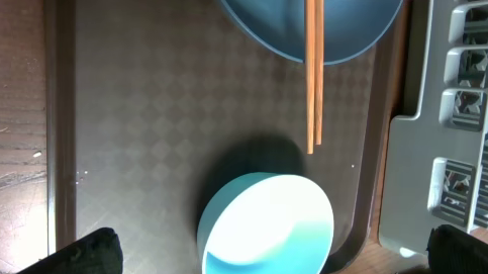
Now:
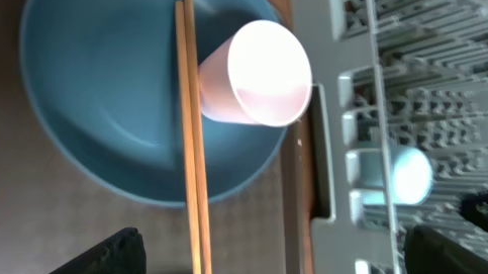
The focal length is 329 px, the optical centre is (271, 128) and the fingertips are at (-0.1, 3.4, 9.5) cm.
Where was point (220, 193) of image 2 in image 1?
[330, 61]
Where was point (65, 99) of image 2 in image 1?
out of view
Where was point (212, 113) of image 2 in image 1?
out of view
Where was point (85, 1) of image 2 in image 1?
out of view
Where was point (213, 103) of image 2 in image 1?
out of view
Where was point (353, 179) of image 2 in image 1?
[450, 78]
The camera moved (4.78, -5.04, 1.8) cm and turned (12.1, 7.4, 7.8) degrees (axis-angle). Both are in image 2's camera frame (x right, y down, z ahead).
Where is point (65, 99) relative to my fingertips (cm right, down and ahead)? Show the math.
In image 1: out of view, so can't triangulate
Depth ≈ 21.7 cm
Right of the camera ≈ -13.8 cm
Down from the camera ≈ -1.9 cm
From the fingertips = (right, down, depth) − fingertips = (-13.8, -1.9, 21.7) − (-0.1, 3.4, 9.5) = (-13.7, -5.3, 12.2) cm
Between the fingers? no
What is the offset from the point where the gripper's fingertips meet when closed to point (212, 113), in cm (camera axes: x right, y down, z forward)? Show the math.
In image 1: out of view, so can't triangulate
Depth ≈ 26.8 cm
Right of the camera = (x − centre x) × depth ÷ focal length = (212 − 271) × 26.8 ÷ 329 = -4.8 cm
Down from the camera = (y − centre y) × depth ÷ focal length = (113 − 128) × 26.8 ÷ 329 = -1.2 cm
From the fingertips = (right, down, depth) − fingertips = (-4.8, -1.2, 26.8) − (-0.1, 3.4, 9.5) = (-4.7, -4.6, 17.3) cm
Between the fingers? no
